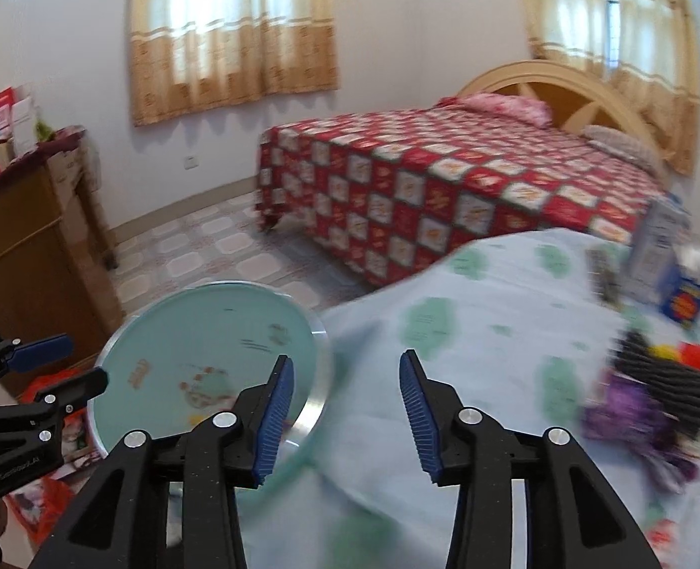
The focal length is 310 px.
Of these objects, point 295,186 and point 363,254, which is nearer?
point 363,254

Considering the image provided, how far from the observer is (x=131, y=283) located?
1.30 metres

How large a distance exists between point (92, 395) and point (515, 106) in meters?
2.39

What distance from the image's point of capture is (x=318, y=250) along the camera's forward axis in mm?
1484

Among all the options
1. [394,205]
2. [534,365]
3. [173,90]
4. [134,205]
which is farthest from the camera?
[134,205]

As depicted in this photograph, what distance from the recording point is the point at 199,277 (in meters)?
1.34

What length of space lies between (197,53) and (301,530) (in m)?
2.18

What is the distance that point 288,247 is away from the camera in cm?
152.0

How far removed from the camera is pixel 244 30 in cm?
142.3

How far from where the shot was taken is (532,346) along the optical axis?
22.5 cm

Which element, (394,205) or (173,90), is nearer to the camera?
(394,205)

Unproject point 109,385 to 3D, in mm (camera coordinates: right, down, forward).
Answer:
(-226, 96, 215)

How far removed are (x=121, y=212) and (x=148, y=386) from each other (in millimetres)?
1938

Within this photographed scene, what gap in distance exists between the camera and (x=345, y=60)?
207.1 cm

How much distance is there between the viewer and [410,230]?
32.39 inches

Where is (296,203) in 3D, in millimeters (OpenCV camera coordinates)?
(-224, -342, 1271)

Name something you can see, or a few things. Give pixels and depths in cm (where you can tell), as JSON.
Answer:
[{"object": "blue carton", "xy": [688, 301]}, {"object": "white carton", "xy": [653, 245]}, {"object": "bin", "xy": [207, 346], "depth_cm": 34.2}]

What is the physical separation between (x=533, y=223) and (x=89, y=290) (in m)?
1.20
